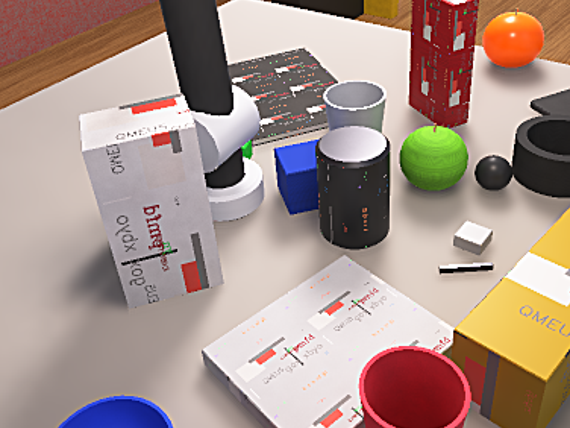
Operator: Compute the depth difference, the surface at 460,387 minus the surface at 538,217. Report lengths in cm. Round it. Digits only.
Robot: -27
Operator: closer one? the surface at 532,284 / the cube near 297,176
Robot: surface at 532,284
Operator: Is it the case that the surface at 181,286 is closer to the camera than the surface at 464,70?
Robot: Yes
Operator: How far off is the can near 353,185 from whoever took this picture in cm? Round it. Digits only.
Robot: 63
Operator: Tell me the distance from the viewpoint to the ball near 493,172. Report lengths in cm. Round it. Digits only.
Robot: 72
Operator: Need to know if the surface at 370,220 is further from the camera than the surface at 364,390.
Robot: Yes
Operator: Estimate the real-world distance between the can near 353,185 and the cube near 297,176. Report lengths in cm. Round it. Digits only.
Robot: 10
